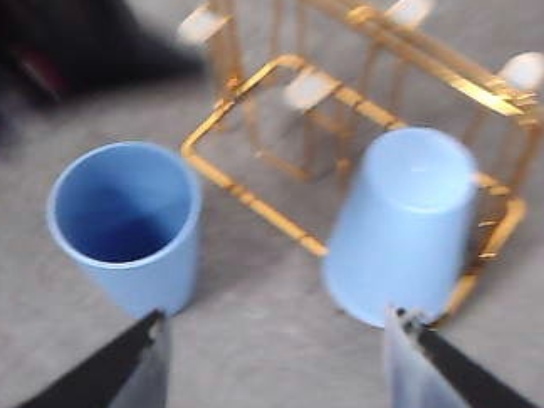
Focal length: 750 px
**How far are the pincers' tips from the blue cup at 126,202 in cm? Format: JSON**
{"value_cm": 36.8}

